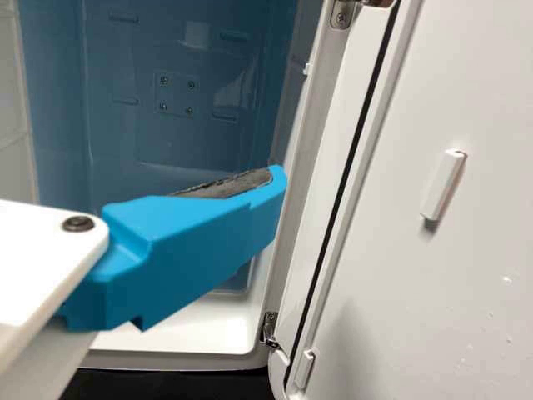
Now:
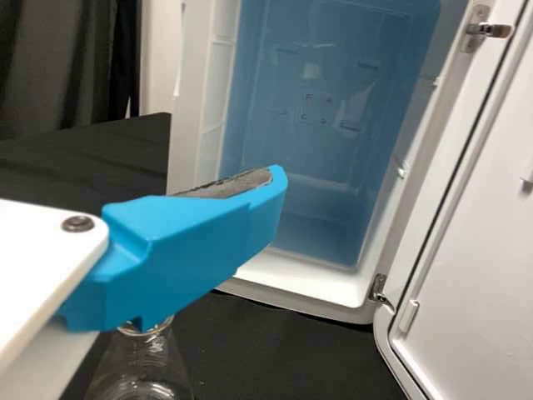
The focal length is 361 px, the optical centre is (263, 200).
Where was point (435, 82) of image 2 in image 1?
[305, 71]
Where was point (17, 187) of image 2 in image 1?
out of view
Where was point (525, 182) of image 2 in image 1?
[426, 219]
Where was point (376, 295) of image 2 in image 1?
[266, 340]
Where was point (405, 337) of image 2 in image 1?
[303, 393]
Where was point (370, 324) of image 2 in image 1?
[265, 367]
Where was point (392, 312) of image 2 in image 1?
[287, 362]
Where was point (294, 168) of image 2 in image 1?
[162, 171]
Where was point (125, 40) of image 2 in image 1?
out of view
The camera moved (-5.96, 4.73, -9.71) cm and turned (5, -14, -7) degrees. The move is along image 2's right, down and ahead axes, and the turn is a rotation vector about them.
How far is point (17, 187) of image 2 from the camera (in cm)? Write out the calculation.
In image 1: out of view, so can't triangulate
Depth ≈ 59.6 cm
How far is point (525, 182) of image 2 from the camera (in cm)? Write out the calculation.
In image 1: (426, 219)
Lens distortion: small
Without the rotation = (426, 219) rotated by (-5, 14, 7) degrees = (544, 286)
Shift in y = 286 − 182 = 104 px
Pixels from centre = 286 − 200 = 86 px
Depth = (focal length × move down − pixels from centre × move ahead) ÷ shift = (361 × 4.73 − 86 × (-9.71)) ÷ 104 = (1707.53 − (-835.06)) ÷ 104 = 2542.59 ÷ 104 = 24.4 cm
